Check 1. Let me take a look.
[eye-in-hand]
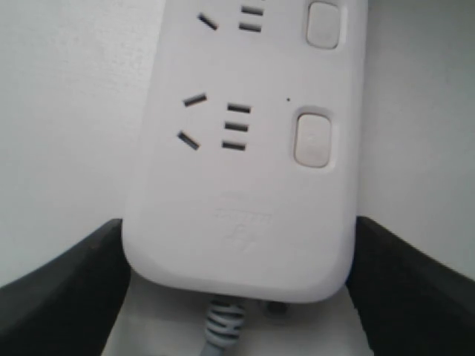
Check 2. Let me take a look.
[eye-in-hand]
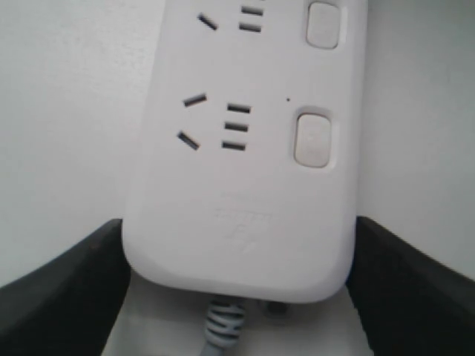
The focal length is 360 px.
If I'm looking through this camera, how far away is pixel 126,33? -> approximately 15.1 cm
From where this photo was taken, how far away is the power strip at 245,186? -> approximately 10.7 cm
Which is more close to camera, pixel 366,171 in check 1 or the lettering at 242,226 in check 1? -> the lettering at 242,226 in check 1
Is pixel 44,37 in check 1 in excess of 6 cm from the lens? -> yes
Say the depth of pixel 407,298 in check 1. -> approximately 7.5 cm
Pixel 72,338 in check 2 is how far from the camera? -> approximately 9.0 cm
